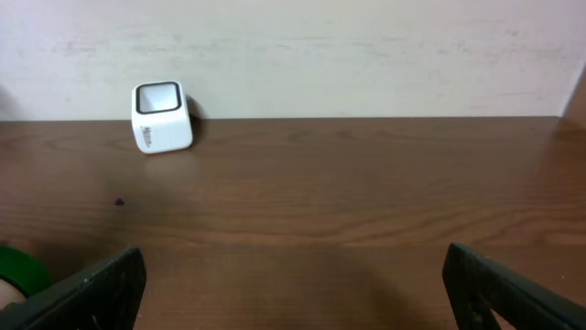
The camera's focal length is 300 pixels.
Is the green-lidded jar positioned less than 20 cm from the arm's fingertips? Yes or no?
No.
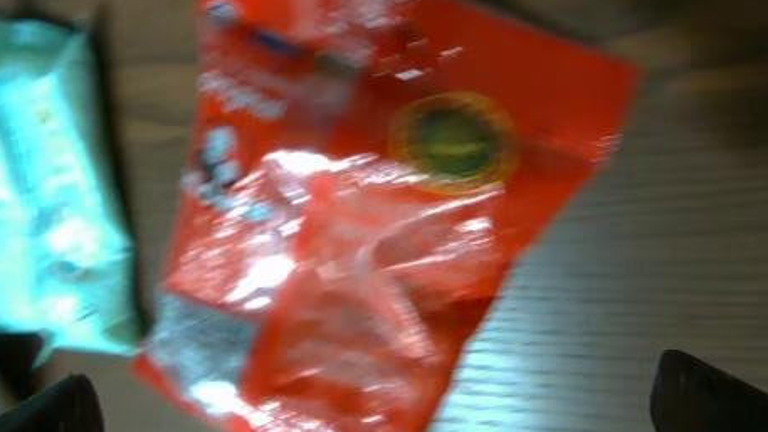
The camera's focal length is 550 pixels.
Is the pale green packet positioned less than 35 cm from the arm's fingertips? Yes or no?
Yes.
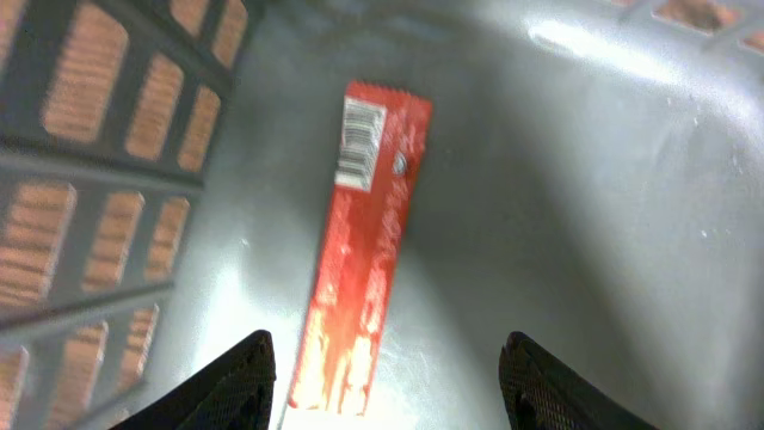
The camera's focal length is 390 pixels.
Is the red stick packet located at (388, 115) positioned less than 6 cm from the arm's fingertips? Yes or no?
No.
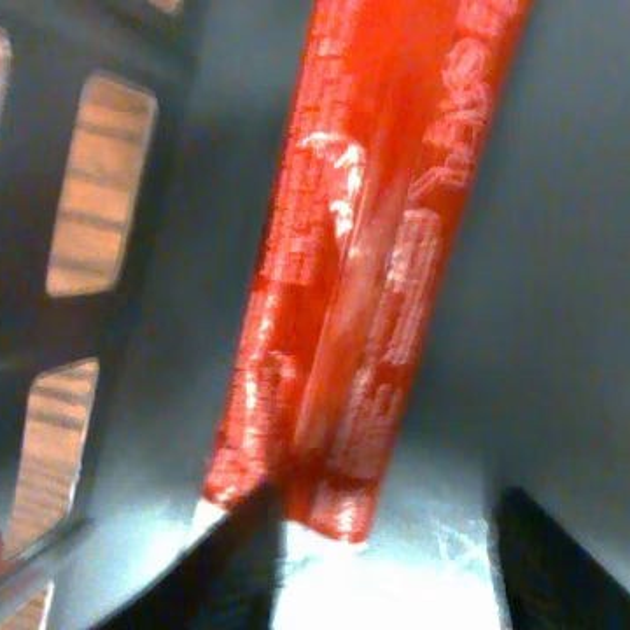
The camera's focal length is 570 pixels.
Is the red stick packet positioned less than 3 cm from the arm's fingertips? Yes or no?
No.
